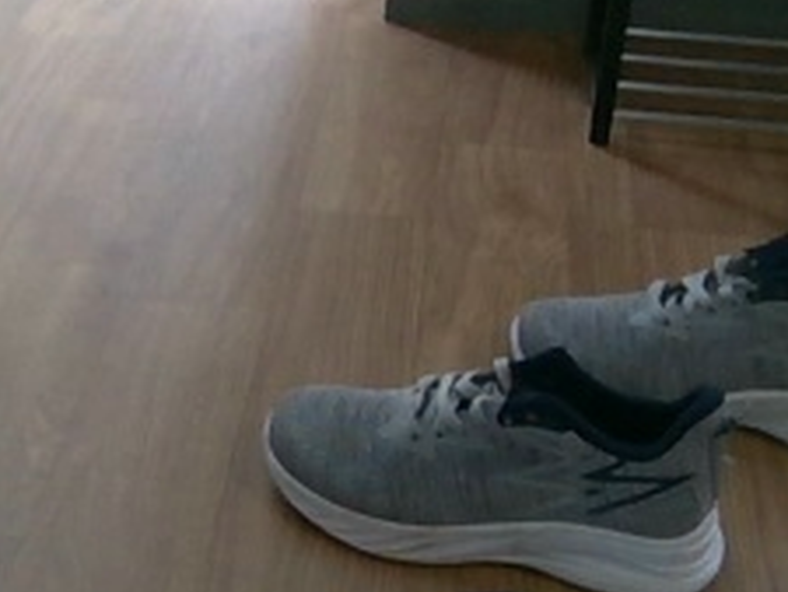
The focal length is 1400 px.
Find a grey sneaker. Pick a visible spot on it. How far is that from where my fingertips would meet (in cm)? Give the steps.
Where the fingertips would meet: pixel (448, 569), depth ≈ 10.2 cm
Grey sneaker: pixel (523, 464), depth ≈ 73.9 cm
Forward = object depth - fingertip depth = 73.9 - 10.2 = 63.7 cm
Right of the fingertips ≈ 9.6 cm
Down from the fingertips ≈ 7.9 cm
Straight-line distance = sqrt(forward^2 + right^2 + down^2) = sqrt(63.7^2 + 9.6^2 + 7.9^2) = 64.9 cm
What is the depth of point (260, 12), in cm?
143.7
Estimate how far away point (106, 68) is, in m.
1.313
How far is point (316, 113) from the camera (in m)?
1.231
